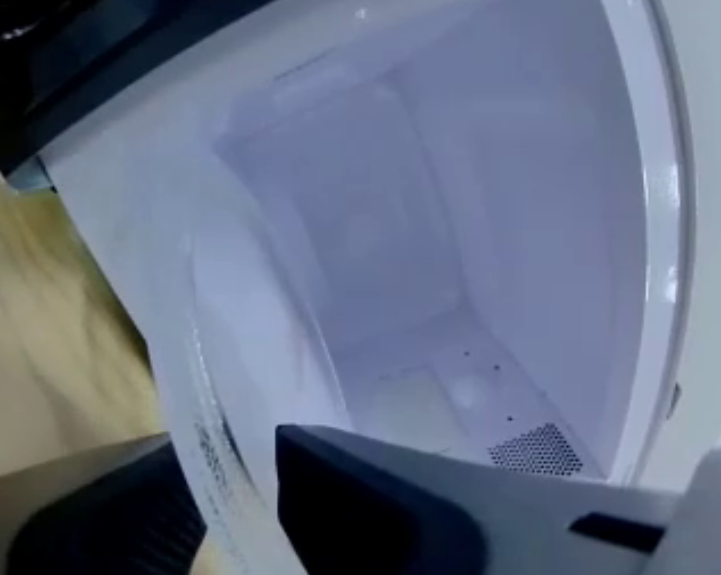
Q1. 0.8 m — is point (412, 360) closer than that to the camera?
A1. yes

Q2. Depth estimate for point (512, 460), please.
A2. 0.256 m

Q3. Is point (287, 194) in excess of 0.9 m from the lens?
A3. no

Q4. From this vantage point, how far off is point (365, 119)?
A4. 0.334 m

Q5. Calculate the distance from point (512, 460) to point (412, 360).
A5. 0.151 m

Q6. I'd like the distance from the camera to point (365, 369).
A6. 0.393 m

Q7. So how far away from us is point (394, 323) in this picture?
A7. 0.428 m

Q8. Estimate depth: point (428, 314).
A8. 0.426 m

